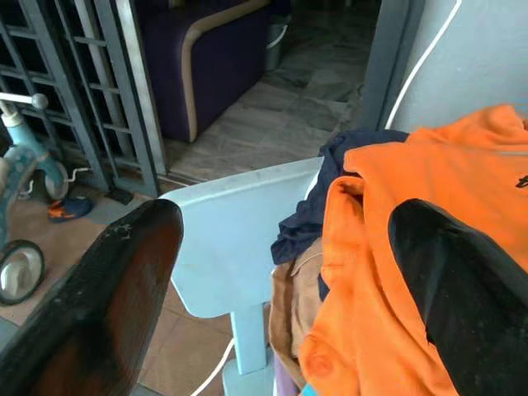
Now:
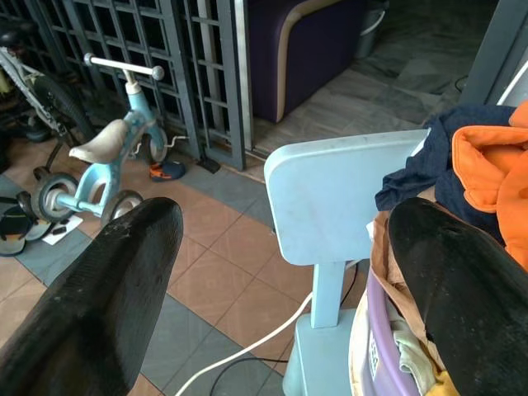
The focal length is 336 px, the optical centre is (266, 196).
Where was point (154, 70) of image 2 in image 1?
[34, 98]
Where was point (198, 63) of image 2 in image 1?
[90, 87]
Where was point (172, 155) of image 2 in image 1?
[75, 190]
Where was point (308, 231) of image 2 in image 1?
[212, 282]
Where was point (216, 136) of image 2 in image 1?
[124, 164]
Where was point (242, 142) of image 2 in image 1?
[153, 168]
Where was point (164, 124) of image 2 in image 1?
[62, 156]
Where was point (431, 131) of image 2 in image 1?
[323, 163]
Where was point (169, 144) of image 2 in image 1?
[70, 178]
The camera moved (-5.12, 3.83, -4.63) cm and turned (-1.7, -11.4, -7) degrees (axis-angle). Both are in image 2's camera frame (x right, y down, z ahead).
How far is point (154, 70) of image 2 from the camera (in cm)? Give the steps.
In image 1: (34, 98)
Lens distortion: small
Corrected for the turn = (34, 98) rotated by (1.7, 11.4, 7) degrees = (132, 76)
Shift in x = 132 - 154 = -22 px
Pixels from centre = 132 - 266 = -134 px
Depth = (focal length * move right - pixels from centre * move ahead) / shift = (336 * (-5.12) - (-134) * (-4.63)) / (-22) = (-1720.32 - 620.42) / (-22) = -2340.74 / (-22) = 106.4 cm
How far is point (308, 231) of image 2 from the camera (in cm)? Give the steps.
In image 1: (212, 282)
Lens distortion: small
Corrected for the turn = (212, 282) rotated by (1.7, 11.4, 7) degrees = (270, 267)
Shift in x = 270 - 308 = -38 px
Pixels from centre = 270 - 266 = 4 px
Depth = (focal length * move right - pixels from centre * move ahead) / shift = (336 * (-5.12) - 4 * (-4.63)) / (-38) = (-1720.32 - (-18.52)) / (-38) = -1701.8 / (-38) = 44.8 cm
